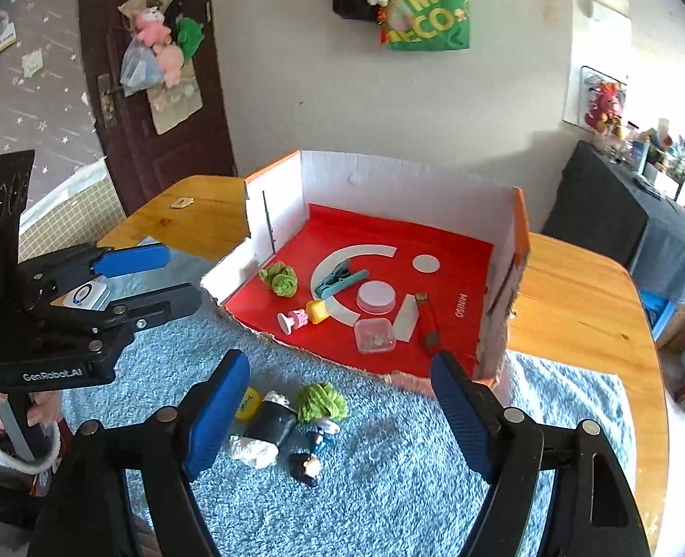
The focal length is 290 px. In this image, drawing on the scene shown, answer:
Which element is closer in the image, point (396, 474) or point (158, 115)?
point (396, 474)

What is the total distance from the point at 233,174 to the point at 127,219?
134.0 cm

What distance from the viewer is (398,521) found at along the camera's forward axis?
0.150m

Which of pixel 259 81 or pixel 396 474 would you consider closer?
pixel 396 474

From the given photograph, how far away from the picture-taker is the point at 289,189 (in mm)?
366

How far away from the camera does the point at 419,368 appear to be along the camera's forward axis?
23.5 cm

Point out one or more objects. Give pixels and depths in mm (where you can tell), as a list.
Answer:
- yellow cap (249, 403)
- green toy (322, 399): 204 mm
- blue towel (389, 487): 170 mm
- black-white roll toy (267, 430): 192 mm

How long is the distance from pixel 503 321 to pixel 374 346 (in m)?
0.113

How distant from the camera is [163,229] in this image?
45.6 centimetres

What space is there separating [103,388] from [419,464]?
0.319 m

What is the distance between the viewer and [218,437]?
76mm

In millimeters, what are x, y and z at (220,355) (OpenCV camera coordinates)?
(-116, 73, 258)

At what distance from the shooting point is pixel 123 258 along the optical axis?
165 mm

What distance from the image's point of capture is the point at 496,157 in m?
1.075

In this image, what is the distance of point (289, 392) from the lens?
23.3cm

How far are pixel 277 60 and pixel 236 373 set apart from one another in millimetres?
1547

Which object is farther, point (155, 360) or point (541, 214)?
point (541, 214)

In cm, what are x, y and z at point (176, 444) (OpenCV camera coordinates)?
(-4.4, 4.4, 6.0)
